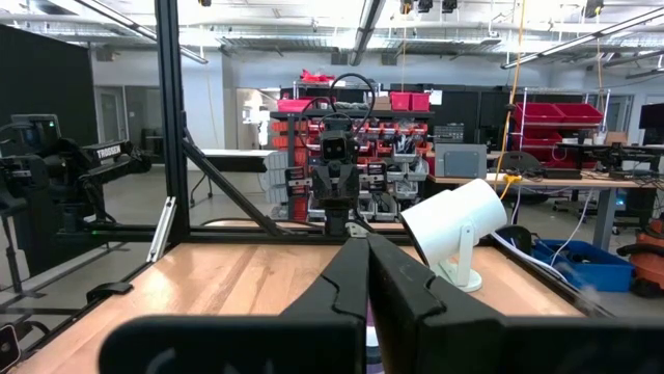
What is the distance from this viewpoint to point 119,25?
15.310ft

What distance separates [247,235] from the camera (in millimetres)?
772

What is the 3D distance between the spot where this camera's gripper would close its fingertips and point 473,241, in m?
0.483

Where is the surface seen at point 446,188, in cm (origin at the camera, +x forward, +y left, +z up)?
(230.4, -77.4, -0.3)

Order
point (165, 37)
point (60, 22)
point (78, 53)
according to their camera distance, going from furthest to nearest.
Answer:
1. point (60, 22)
2. point (78, 53)
3. point (165, 37)

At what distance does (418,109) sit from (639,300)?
1903mm

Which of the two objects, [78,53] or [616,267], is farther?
[78,53]

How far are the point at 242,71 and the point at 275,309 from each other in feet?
17.275

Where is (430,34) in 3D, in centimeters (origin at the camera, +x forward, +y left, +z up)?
(479.1, -137.9, 219.1)

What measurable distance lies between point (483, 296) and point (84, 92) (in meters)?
3.063

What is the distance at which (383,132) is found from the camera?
228.1 centimetres

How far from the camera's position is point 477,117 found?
417.1 cm

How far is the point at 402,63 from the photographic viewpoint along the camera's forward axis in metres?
5.058

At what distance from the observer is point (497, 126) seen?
4063 millimetres

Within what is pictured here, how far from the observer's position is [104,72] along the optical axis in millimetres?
4899

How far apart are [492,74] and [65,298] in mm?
5566

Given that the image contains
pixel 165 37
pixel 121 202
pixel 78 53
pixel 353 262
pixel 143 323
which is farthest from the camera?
pixel 121 202

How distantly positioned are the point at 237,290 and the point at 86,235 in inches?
18.06

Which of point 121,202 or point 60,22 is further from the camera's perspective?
point 60,22

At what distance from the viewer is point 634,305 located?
2104mm

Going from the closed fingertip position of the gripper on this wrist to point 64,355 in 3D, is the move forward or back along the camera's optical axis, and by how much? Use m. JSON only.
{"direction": "forward", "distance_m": 0.277}

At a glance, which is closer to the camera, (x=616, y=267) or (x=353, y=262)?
(x=353, y=262)

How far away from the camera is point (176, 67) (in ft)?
2.354

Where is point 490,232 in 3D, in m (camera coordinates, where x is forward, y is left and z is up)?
(0.551, -0.257, -0.072)

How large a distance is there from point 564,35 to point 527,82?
0.762 m

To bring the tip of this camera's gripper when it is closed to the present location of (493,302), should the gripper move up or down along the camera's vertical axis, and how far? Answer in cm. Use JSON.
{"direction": "down", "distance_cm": 16.0}

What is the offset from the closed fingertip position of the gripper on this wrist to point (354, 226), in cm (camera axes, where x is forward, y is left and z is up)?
(68.1, -3.8, -7.2)
